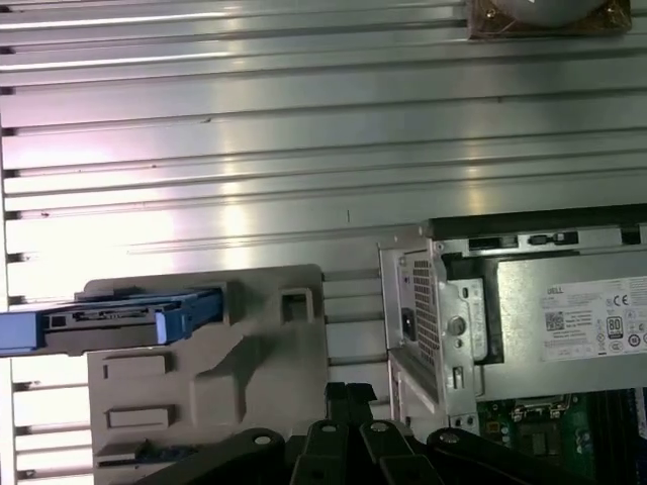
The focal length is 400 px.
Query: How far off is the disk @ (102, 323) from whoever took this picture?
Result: approx. 217 millimeters
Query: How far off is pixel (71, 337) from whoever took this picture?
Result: approx. 216 millimeters
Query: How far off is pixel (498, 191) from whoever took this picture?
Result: approx. 382 millimeters
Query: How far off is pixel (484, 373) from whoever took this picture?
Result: approx. 218 millimeters
